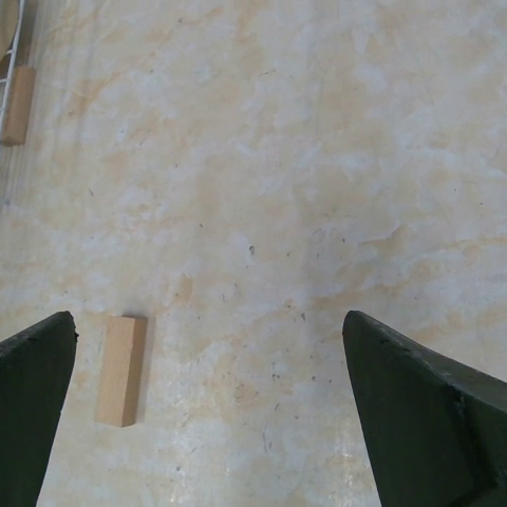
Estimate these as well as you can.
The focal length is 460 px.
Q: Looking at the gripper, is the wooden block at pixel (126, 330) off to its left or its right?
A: left
